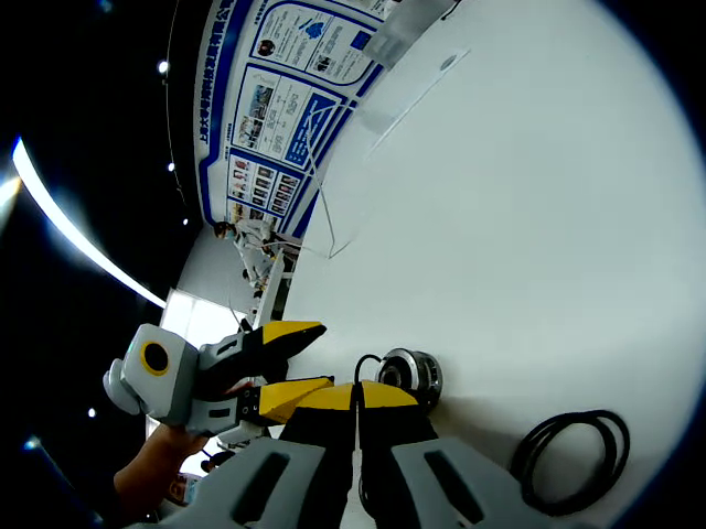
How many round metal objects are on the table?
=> One
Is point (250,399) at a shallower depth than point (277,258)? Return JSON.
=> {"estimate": true}
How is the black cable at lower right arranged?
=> coiled in a loop
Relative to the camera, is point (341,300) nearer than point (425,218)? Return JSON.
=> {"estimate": false}
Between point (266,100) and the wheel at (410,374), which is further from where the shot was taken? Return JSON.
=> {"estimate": "point (266,100)"}
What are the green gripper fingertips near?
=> The gripper fingertips are yellow, not green, and they are near a round metal object.
